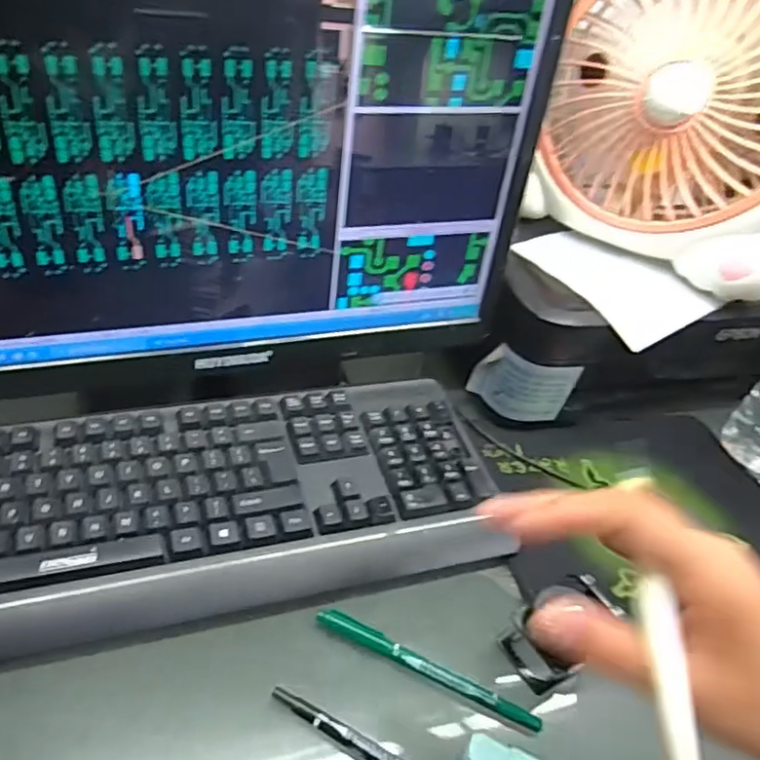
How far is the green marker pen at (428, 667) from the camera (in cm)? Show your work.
Edge pixels: (317, 612), (541, 727)
Actual size parallel to the image plane ≈ 15.0 cm
Size in pixels = √((541 − 317)² + (727 − 612)²) = 252 px
Focal length ≈ 600 px
Distance from the camera = focal length × actual size / size in pixels = 600 × 15.0 / 252 = 35.7 cm
